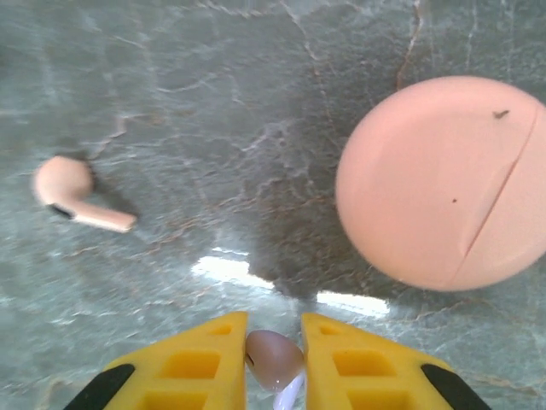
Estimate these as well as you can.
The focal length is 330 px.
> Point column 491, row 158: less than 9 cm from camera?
yep
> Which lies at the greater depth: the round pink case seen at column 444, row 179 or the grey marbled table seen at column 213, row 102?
the grey marbled table
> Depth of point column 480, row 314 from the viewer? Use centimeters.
about 9.7 cm
